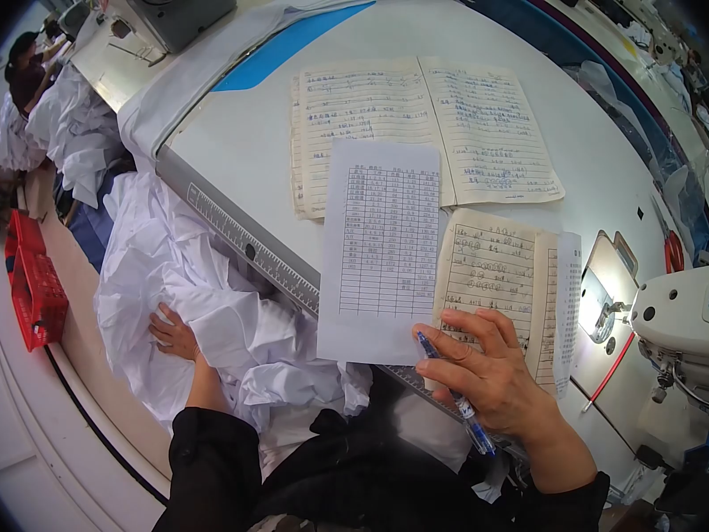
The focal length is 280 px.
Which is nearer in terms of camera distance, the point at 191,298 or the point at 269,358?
the point at 191,298

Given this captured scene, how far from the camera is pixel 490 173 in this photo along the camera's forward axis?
0.239 meters

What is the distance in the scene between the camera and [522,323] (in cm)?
23.3

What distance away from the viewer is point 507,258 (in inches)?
9.26

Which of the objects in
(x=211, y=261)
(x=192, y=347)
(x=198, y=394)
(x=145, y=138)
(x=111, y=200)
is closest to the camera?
(x=145, y=138)

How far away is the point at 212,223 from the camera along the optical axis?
0.264 m

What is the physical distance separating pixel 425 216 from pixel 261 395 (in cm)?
31.4

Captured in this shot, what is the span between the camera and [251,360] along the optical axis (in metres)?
0.381

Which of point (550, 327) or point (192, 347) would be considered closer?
point (550, 327)

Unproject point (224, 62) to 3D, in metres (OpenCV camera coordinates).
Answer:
(-0.178, -0.281, 0.267)

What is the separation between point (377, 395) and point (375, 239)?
0.308 meters

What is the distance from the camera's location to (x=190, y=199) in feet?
0.868

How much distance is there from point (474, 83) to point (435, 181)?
0.510 feet

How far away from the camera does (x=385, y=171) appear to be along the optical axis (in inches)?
9.51

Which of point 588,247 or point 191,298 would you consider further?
point 191,298

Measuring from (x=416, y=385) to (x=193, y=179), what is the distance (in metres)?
0.319

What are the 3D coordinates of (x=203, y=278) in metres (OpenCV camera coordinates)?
(-0.249, 0.020, 0.402)

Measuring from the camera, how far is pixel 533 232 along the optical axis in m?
0.236

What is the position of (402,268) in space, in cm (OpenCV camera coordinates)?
(4.3, 0.2, 24.2)

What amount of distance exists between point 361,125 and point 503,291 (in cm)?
21.3

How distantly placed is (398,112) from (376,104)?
2.5 centimetres

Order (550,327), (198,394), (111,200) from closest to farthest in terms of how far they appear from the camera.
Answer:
(550,327) → (198,394) → (111,200)

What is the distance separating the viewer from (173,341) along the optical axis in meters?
0.425
